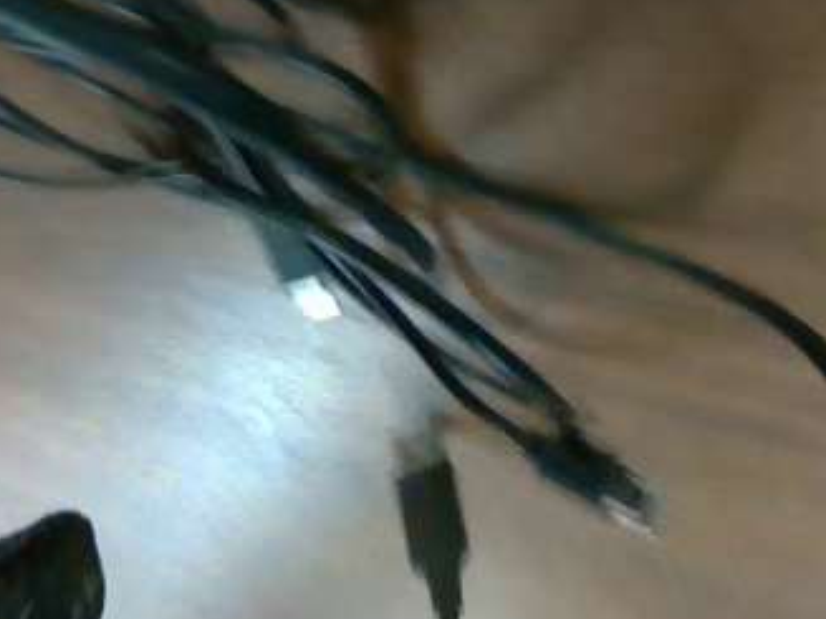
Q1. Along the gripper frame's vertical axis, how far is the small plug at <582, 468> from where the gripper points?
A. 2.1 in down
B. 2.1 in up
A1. A

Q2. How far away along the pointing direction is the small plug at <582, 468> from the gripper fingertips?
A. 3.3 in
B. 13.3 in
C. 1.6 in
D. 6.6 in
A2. A

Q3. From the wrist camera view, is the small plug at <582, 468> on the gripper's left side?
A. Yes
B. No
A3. B

